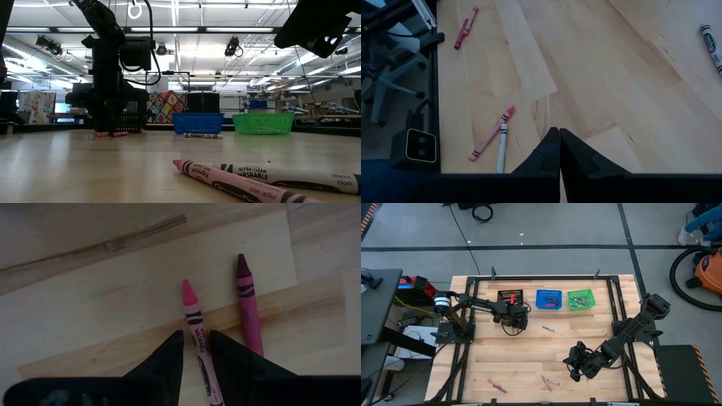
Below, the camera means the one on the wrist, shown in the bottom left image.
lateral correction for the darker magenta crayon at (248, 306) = right
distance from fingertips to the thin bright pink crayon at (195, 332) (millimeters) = 10
